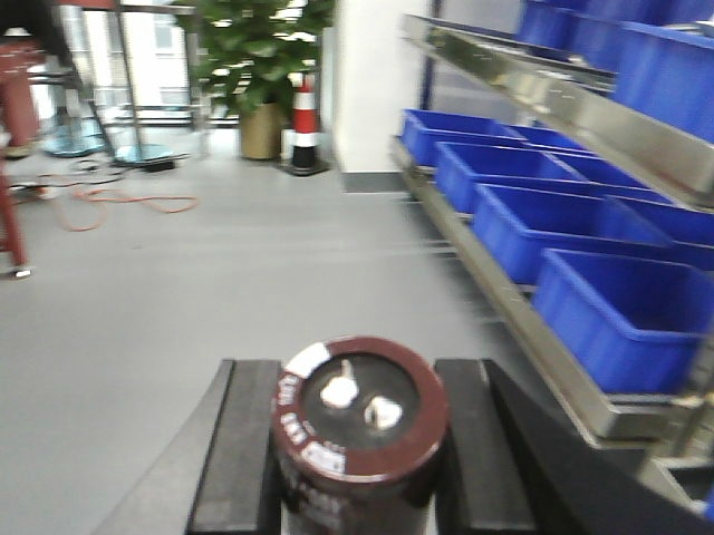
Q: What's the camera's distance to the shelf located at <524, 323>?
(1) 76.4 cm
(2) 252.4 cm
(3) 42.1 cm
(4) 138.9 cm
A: (4) 138.9 cm
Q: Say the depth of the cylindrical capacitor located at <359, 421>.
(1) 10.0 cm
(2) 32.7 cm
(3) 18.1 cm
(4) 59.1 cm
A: (1) 10.0 cm
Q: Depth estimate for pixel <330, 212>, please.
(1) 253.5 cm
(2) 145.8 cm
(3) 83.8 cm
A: (1) 253.5 cm
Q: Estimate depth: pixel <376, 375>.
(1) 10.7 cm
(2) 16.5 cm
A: (1) 10.7 cm
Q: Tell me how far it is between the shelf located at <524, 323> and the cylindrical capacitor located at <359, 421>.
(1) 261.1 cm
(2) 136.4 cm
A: (2) 136.4 cm
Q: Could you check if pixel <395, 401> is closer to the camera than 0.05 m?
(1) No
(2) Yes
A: (1) No
